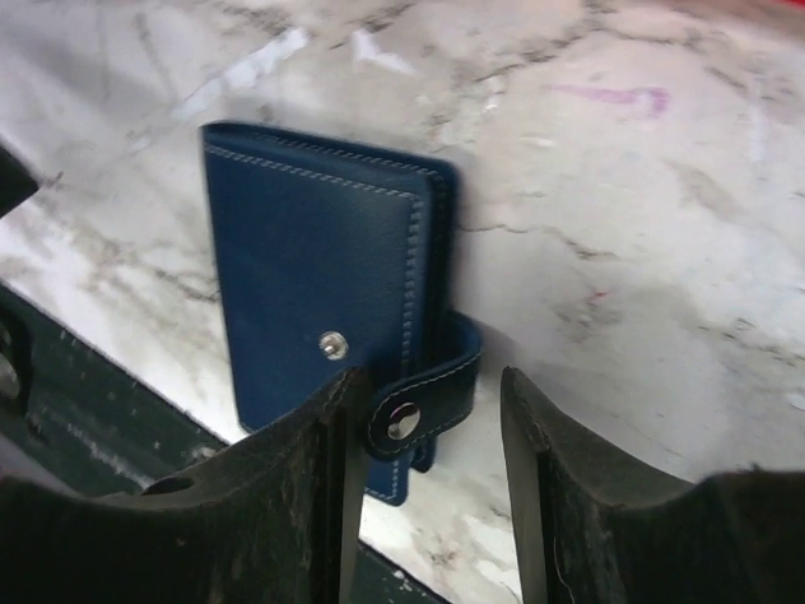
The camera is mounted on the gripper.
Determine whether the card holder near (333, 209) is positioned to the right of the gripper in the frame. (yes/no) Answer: no
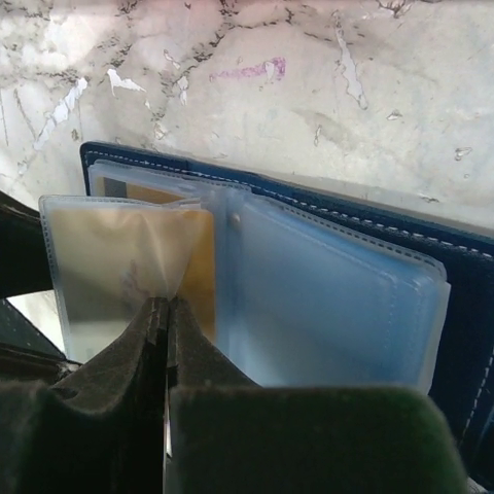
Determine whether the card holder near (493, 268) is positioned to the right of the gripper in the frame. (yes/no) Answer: yes
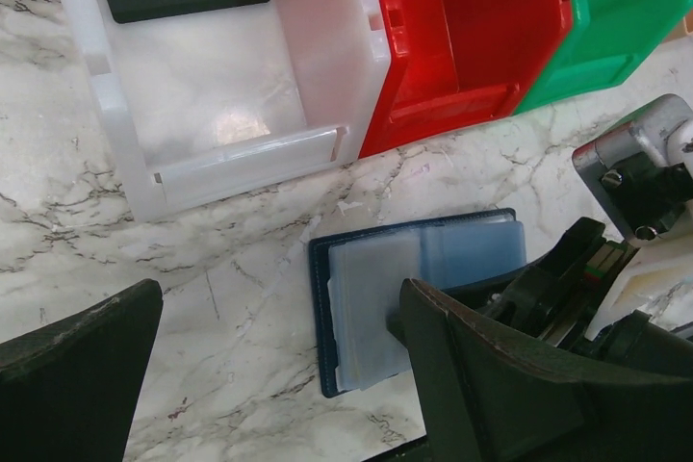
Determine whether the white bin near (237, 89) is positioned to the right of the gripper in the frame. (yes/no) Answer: no
